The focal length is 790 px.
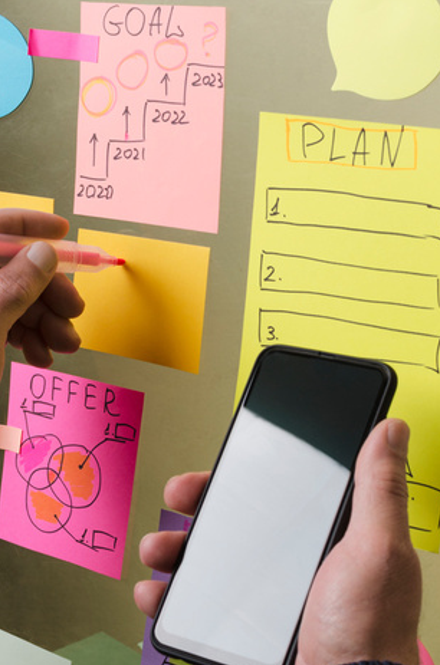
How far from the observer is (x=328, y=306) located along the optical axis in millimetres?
505

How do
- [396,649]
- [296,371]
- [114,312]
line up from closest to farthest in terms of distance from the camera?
[396,649] < [296,371] < [114,312]

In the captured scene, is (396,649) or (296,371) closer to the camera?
(396,649)

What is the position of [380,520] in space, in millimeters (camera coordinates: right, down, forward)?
(85, 100, 425)

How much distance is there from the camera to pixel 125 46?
554mm

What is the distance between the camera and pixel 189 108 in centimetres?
54

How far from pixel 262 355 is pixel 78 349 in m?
0.17

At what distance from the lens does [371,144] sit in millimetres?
483

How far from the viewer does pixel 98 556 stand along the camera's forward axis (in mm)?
619

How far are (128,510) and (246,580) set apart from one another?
0.15m

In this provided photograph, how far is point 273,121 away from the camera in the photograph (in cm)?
51

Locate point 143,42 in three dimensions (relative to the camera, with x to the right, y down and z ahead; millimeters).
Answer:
(-53, -200, 547)

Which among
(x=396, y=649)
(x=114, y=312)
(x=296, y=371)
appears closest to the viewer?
(x=396, y=649)

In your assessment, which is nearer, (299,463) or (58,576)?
(299,463)

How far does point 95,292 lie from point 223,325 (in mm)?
109

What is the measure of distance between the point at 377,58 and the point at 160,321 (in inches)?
9.0

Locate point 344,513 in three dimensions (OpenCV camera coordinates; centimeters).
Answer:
(7, 10, 46)

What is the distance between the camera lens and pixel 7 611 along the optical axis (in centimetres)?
67

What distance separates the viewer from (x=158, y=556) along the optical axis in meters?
0.55

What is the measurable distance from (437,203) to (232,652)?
287 mm

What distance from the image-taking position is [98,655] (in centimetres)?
62

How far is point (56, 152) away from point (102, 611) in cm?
36
